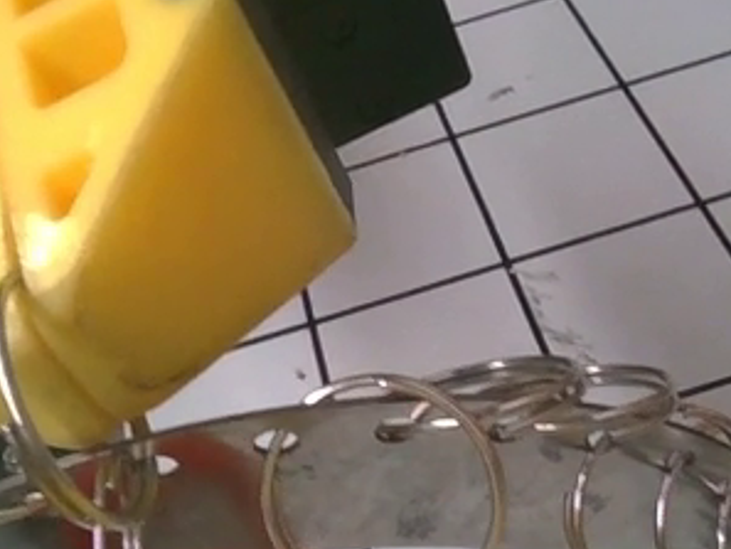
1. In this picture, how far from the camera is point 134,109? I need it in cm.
8.3cm
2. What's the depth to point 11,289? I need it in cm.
8.0cm
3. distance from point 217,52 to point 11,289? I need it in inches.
1.1in
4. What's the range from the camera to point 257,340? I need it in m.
0.477m
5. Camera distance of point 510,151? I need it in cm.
52.7cm
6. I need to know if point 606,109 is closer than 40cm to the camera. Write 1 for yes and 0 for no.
0
